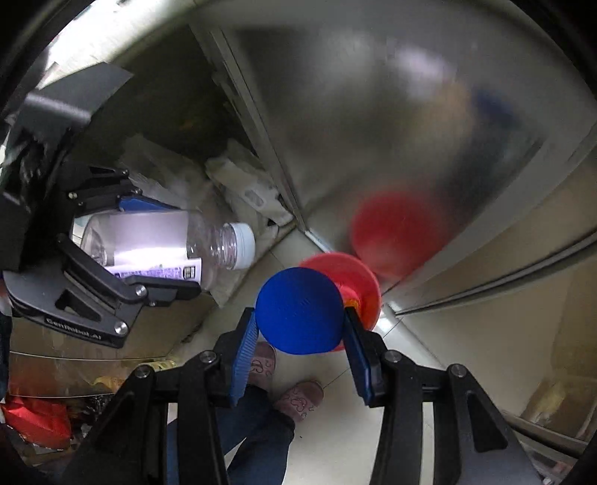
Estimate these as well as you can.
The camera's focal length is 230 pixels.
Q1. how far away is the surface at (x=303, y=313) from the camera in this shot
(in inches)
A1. 4.3 inches.

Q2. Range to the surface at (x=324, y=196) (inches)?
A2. I'd say 13.7 inches.

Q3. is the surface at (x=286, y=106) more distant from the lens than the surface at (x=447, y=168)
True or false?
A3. true

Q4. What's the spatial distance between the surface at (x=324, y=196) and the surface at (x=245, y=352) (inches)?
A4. The distance is about 11.8 inches.

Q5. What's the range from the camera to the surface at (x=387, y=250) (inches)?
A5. It's about 12.1 inches away.

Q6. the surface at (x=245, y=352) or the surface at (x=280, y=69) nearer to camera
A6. the surface at (x=245, y=352)

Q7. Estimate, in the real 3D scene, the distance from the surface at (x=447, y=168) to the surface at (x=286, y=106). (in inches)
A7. Best guess: 6.8 inches.

